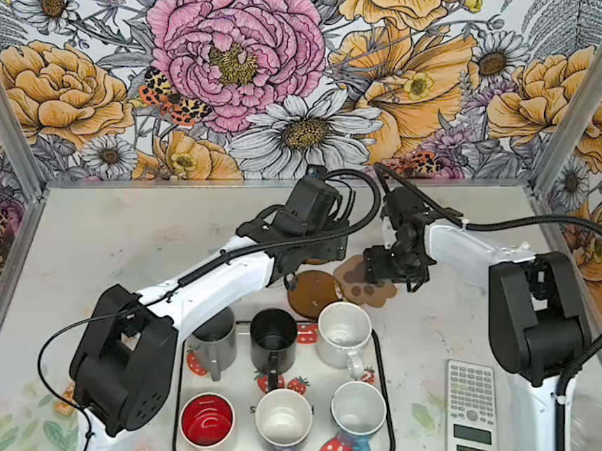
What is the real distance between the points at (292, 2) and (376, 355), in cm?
65.6
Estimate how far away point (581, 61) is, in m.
1.059
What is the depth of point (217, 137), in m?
1.192
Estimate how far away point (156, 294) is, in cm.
55.8
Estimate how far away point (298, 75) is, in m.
1.073
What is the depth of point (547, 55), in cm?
104.3
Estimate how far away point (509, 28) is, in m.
1.001
